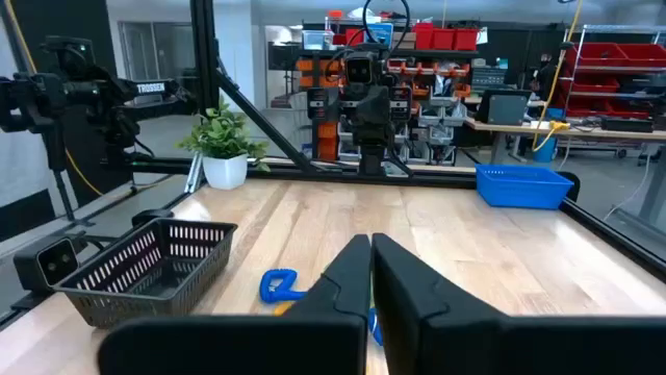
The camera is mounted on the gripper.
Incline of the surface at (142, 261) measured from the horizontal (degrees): 76
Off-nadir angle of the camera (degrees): 70
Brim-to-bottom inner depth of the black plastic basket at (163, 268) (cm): 5.1
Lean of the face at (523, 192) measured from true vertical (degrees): 4
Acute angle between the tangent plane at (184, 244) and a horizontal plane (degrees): 77
